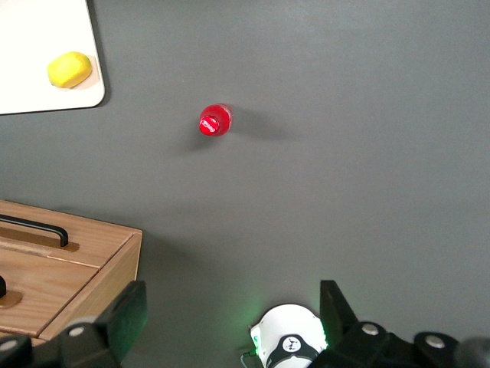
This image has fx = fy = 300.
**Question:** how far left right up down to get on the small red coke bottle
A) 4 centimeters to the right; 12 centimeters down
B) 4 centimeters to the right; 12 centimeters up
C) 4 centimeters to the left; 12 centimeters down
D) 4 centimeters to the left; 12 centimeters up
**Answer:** D

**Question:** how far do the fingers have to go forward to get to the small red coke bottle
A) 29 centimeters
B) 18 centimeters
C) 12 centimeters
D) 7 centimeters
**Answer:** A

